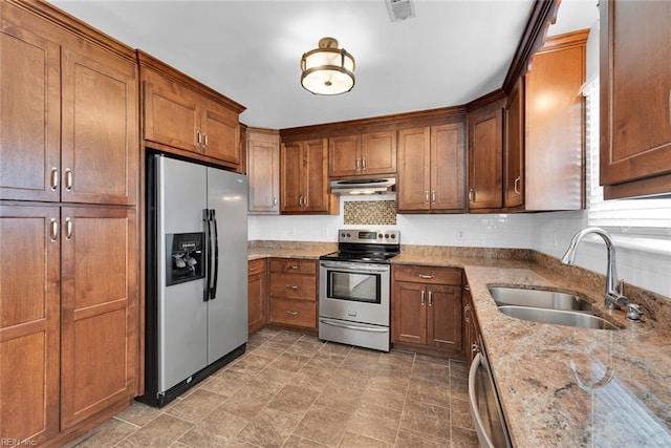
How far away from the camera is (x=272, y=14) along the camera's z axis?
1552mm

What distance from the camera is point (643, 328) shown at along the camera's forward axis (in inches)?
42.5

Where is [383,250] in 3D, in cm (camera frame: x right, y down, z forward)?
(57, 31, 346)

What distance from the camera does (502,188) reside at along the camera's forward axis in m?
2.45

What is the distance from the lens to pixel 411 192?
3.11 meters

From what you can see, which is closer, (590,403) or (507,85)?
(590,403)

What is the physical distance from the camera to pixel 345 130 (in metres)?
3.35

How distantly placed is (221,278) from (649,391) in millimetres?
2480

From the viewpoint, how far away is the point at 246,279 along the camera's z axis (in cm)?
282

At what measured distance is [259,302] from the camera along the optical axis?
10.7 ft

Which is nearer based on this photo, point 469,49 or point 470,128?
point 469,49

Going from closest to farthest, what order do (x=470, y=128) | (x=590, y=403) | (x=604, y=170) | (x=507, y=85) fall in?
(x=590, y=403) < (x=604, y=170) < (x=507, y=85) < (x=470, y=128)

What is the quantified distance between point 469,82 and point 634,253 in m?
1.66

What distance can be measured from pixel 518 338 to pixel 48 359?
2.23m

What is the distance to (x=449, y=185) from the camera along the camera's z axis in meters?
2.97

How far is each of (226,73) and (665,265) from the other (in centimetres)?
268

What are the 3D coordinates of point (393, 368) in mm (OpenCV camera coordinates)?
(512, 1274, 2566)

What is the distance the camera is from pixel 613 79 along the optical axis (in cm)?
82

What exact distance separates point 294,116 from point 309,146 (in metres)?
0.44

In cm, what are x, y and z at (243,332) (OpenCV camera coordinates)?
(-87, 103, 278)

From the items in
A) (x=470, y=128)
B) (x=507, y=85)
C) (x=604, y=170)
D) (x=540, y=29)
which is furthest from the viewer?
(x=470, y=128)

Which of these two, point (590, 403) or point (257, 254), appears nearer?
point (590, 403)

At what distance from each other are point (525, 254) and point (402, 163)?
1540 mm
